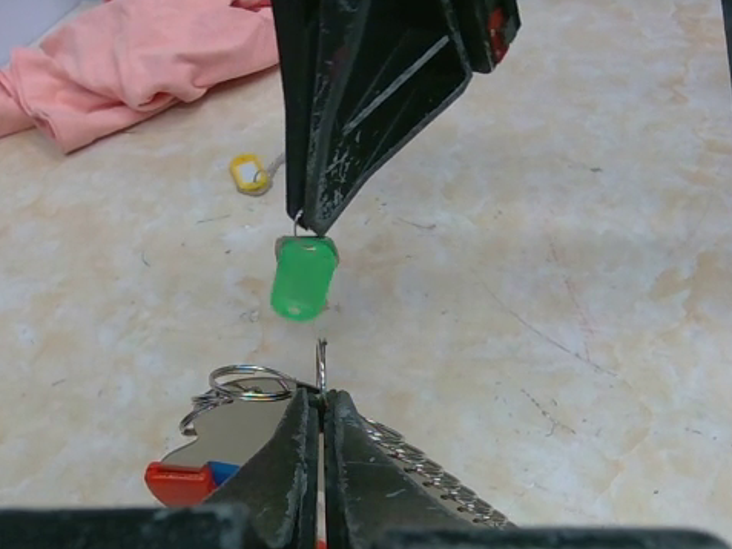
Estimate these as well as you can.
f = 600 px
- finger-to-green tag located at (303, 276) gap (centimeters): 8
- TCP lateral offset to the yellow tag located at (249, 172) (centimeters): left 6
